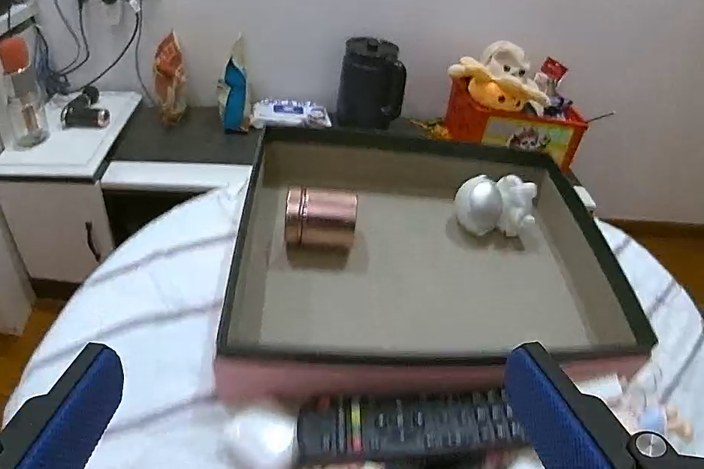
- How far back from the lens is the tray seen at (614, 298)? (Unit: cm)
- 28.5 cm.
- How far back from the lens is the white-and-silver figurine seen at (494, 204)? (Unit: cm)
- 37.0 cm.
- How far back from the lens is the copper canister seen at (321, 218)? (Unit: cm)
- 35.3 cm.
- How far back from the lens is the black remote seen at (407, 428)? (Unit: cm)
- 22.1 cm.
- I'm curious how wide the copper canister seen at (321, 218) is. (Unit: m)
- 0.055 m.
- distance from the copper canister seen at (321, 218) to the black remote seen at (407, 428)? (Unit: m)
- 0.176 m.
